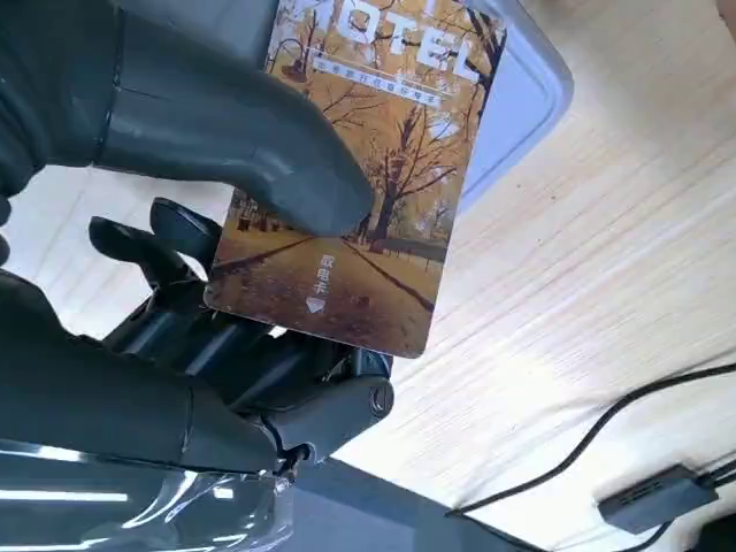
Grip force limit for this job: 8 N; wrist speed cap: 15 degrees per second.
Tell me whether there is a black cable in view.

Yes, there is.

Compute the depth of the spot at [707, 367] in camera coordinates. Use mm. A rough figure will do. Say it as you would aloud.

Two hundred sixty-nine millimetres

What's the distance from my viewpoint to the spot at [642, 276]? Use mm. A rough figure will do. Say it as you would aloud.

Two hundred fifteen millimetres

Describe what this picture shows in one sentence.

Dark robotic hands hold a card with an autumn tree scene above a light wood-grain surface, with a black cable off to the side.

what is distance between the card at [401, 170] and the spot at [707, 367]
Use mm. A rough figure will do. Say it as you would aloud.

Two hundred thirty-nine millimetres

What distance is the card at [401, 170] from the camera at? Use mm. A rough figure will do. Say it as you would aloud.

One hundred twenty-two millimetres

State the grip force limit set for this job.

The grip force limit is 8 N.

